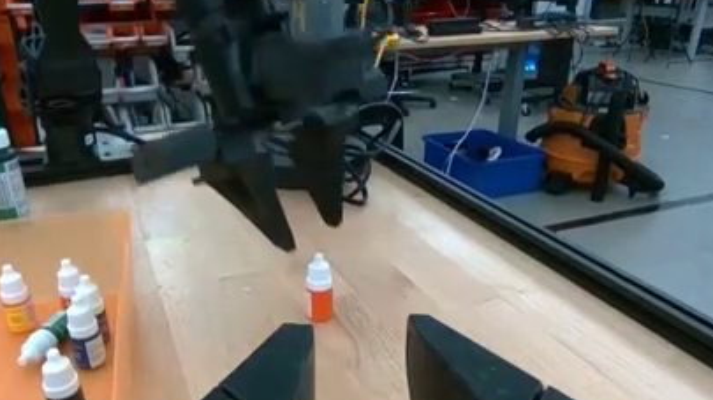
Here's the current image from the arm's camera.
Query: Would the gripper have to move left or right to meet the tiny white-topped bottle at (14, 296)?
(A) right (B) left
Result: B
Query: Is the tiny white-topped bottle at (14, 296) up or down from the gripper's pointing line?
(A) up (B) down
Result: B
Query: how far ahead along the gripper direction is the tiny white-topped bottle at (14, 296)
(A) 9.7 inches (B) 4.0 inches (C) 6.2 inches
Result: A
